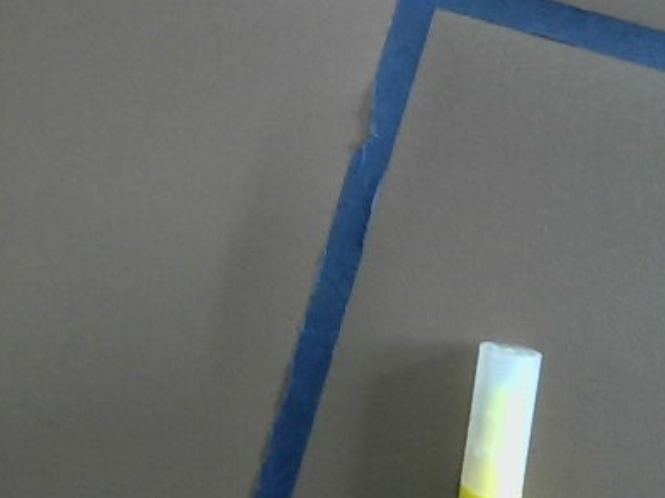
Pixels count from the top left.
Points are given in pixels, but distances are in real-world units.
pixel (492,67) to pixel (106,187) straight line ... 10.8 centimeters.
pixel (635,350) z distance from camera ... 20.5 centimeters.
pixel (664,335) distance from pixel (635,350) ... 0.9 centimeters.
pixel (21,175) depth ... 21.7 centimeters.
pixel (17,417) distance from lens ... 22.1 centimeters.
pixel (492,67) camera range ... 20.3 centimeters.
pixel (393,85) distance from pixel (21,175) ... 10.3 centimeters.
